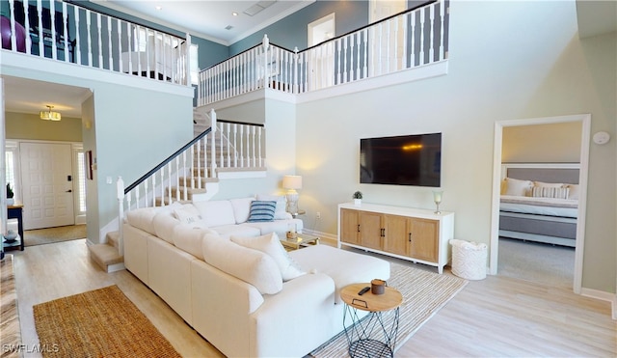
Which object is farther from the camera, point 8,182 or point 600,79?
point 8,182

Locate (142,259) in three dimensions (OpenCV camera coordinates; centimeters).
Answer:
(-201, 97, 348)

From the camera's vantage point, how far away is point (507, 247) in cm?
512

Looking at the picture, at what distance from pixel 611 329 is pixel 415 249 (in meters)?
1.99

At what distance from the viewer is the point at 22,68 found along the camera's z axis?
4.09 meters

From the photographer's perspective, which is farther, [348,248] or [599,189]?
[348,248]

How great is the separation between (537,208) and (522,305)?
3020 millimetres

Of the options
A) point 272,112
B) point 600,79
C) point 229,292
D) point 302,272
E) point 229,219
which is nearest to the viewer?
point 229,292

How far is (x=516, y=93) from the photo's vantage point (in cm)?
367

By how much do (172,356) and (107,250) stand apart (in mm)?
2993

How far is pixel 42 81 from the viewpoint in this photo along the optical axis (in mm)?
4262

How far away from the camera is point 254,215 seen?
5035mm

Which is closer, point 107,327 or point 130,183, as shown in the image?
point 107,327

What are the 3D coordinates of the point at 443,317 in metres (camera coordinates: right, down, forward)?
(1.33, 1.36, 2.82)

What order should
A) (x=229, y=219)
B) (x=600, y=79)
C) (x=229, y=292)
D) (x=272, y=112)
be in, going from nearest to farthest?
(x=229, y=292) → (x=600, y=79) → (x=229, y=219) → (x=272, y=112)

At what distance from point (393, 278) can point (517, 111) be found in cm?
266

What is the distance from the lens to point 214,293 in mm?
2188

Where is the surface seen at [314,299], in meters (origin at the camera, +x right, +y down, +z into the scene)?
(0.05, 0.90, 2.14)

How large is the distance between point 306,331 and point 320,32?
725 centimetres

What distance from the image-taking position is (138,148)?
525 cm

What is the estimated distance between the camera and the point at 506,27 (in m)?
3.69

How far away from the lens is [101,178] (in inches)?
191

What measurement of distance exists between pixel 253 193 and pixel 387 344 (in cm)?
406
